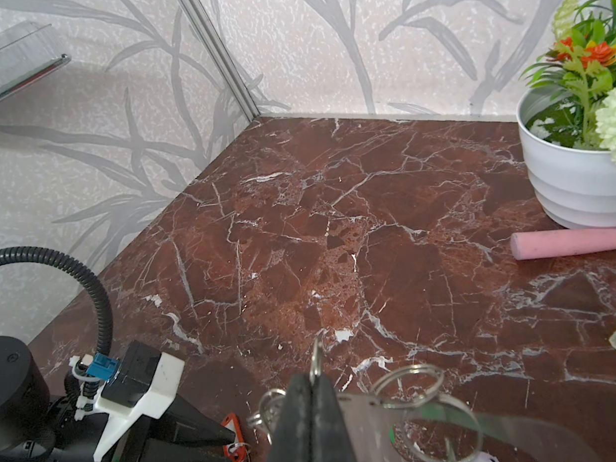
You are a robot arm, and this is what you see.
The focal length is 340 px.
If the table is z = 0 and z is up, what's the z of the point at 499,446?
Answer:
about 0.000m
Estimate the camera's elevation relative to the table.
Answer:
about 0.336m
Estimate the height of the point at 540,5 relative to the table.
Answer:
about 0.129m
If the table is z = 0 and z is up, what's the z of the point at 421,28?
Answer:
about 0.129m
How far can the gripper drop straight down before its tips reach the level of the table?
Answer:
about 0.246m
